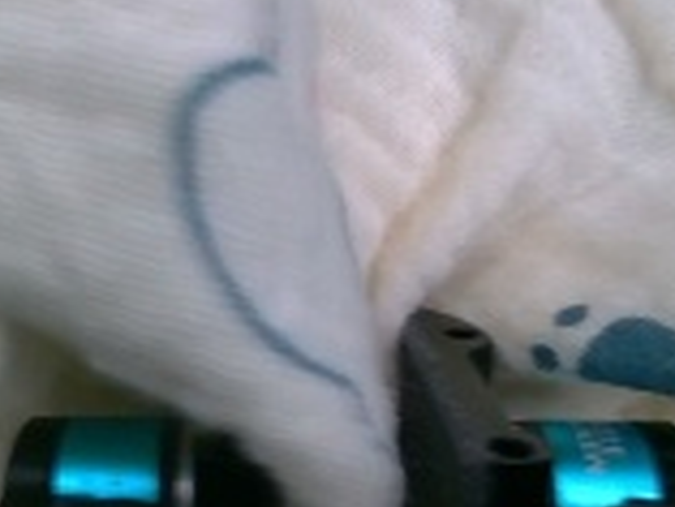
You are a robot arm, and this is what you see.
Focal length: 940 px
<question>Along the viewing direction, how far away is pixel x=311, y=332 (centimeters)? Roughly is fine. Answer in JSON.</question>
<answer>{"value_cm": 8}</answer>
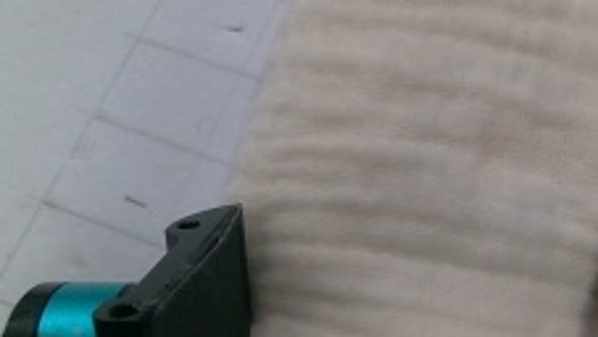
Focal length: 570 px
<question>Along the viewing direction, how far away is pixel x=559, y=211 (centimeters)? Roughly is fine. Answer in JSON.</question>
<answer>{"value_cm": 9}</answer>
